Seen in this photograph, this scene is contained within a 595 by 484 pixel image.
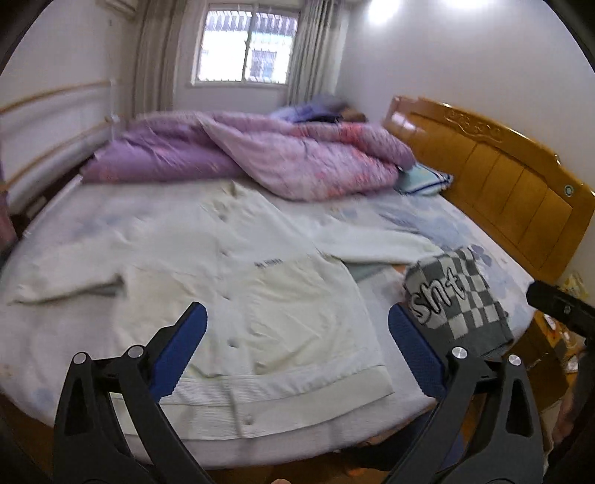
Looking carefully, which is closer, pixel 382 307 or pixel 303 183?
pixel 382 307

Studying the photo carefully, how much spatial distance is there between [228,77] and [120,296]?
3.304 m

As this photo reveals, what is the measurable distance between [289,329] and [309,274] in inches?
6.05

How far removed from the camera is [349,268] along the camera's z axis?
1.843ft

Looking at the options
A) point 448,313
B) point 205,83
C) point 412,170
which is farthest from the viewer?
point 205,83

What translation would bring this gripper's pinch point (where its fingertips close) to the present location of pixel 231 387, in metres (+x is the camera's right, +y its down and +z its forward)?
(-0.095, 0.181, 0.147)

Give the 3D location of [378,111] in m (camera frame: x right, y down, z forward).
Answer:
(0.859, -1.338, 2.014)

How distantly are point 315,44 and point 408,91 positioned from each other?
5.729ft

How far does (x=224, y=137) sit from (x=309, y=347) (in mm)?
885

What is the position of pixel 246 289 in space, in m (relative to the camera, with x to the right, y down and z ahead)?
(-0.101, 0.100, 0.450)

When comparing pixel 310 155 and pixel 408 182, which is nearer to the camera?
pixel 310 155

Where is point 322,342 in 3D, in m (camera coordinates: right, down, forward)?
(0.045, 0.178, 0.372)

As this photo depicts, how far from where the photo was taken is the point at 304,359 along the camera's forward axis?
13.30 inches

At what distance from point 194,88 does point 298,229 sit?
9.852 feet

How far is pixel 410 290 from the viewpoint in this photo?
465 mm

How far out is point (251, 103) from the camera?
2734mm

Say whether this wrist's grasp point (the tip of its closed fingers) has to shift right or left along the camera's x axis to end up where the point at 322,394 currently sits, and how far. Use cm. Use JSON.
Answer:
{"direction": "right", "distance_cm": 4.1}

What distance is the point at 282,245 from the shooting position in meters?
0.575

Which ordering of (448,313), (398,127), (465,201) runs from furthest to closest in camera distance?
(398,127) > (465,201) > (448,313)

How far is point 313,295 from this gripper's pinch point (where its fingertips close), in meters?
0.349

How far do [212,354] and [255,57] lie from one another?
3.496 meters

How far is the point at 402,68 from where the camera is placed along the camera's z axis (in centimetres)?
153.5

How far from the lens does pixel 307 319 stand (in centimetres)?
41.4

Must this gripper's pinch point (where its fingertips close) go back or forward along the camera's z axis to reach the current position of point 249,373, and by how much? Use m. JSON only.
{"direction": "forward", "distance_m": 0.170}

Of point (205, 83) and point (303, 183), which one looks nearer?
point (303, 183)

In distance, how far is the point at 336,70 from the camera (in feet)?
8.784

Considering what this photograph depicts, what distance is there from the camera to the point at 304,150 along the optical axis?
956 millimetres
